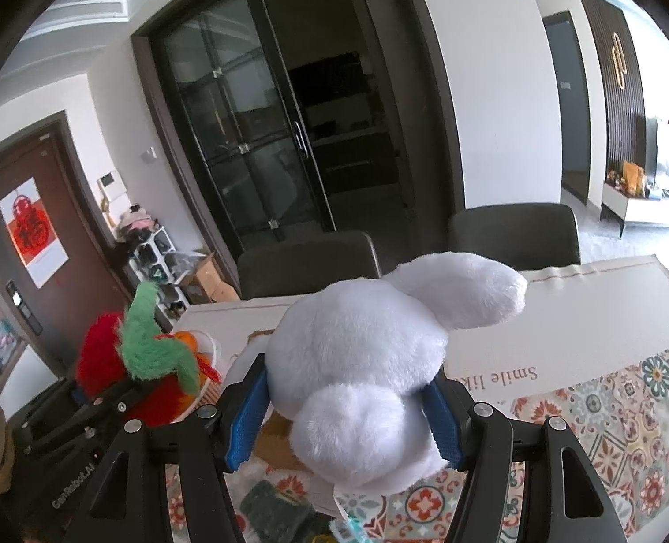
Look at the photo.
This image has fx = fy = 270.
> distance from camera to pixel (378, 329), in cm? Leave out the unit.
8.6
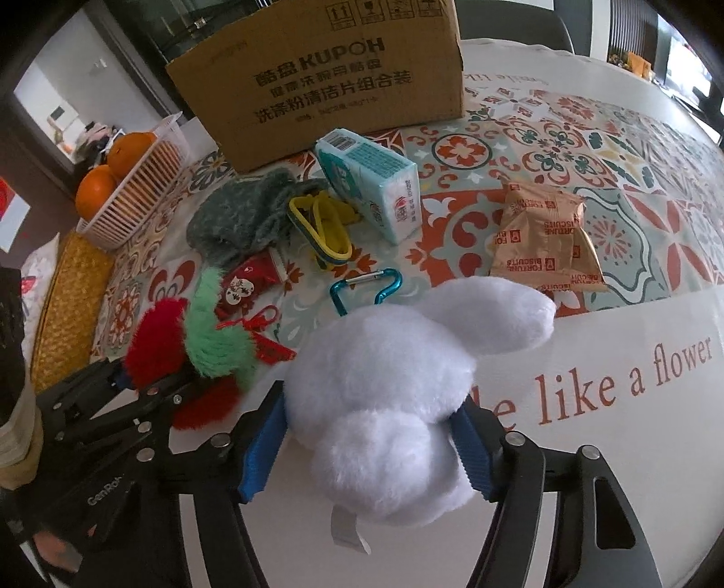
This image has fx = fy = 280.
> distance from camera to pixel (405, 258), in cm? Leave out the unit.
16.5
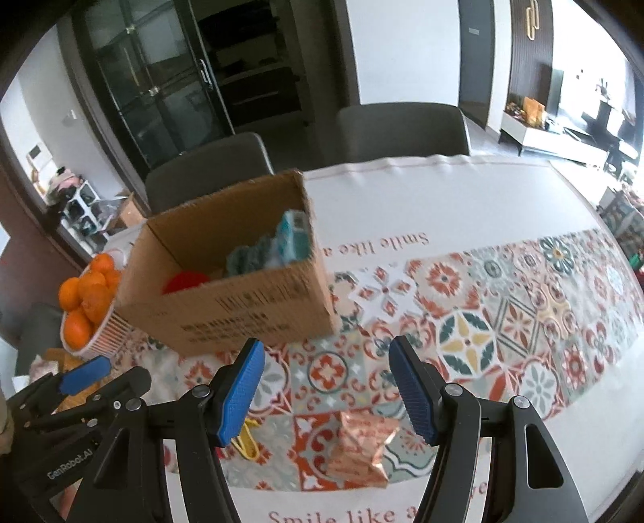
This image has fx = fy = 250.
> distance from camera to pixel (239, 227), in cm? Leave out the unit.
32.2
